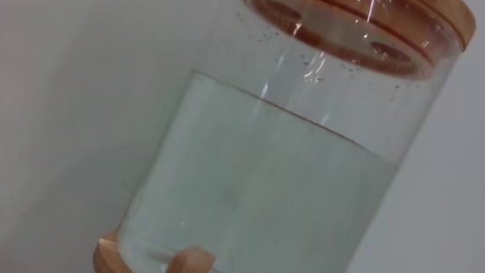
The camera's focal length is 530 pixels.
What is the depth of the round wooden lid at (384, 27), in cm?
28.4
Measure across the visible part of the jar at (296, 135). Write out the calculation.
Physical span ≈ 12.9 cm
Edges: (188, 77), (388, 185)
Span in the image = √((388 − 188)² + (185 − 77)²) = 227 px
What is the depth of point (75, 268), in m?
0.466
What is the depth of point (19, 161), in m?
0.402
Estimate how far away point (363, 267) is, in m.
0.704
